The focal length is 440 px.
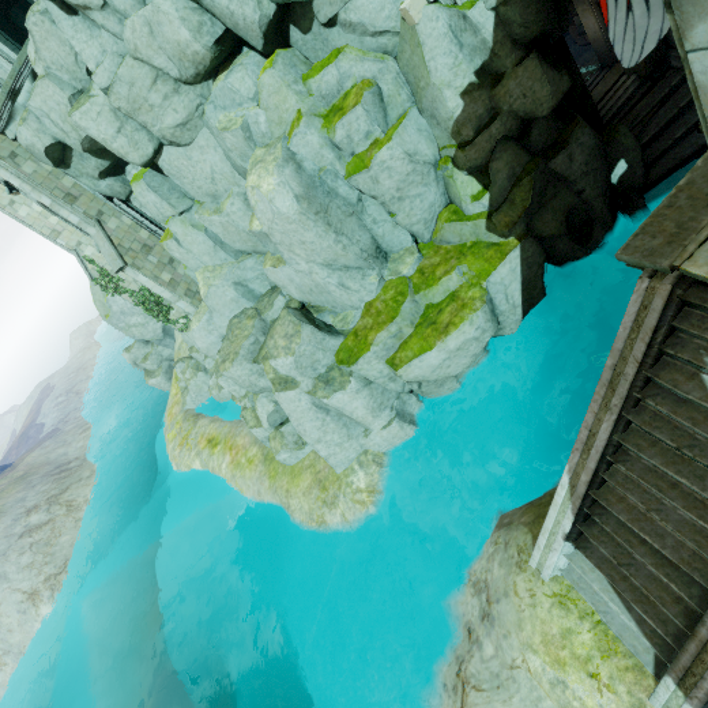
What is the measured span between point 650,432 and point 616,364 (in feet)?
3.59

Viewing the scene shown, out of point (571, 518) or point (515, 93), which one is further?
point (515, 93)

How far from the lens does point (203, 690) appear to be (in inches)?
809

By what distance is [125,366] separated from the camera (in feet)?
191

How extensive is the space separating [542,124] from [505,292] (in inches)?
176

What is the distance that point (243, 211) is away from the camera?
15866 millimetres

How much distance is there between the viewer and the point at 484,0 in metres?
9.98

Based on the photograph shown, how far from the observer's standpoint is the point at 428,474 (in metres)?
14.1

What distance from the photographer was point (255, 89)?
12.8m

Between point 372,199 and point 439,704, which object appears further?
point 372,199

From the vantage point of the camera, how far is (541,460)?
461 inches

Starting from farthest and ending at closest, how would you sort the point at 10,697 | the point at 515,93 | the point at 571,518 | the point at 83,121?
the point at 10,697 > the point at 83,121 > the point at 515,93 > the point at 571,518

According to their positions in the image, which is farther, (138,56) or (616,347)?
(138,56)

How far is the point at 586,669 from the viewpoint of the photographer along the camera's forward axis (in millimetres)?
7519

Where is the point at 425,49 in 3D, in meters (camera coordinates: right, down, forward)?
(1.72, -7.37, 10.60)

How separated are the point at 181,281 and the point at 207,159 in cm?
664

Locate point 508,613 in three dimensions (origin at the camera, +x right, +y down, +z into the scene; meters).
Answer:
(3.12, 5.26, 8.89)

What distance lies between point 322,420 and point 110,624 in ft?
82.4

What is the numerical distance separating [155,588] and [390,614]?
2380 centimetres

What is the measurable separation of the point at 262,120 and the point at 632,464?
12.9 metres

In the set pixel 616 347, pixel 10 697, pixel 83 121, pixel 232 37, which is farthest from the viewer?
pixel 10 697

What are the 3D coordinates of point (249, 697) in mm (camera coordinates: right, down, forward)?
(-4145, 13614, 17152)

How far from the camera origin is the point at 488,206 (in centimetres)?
1221
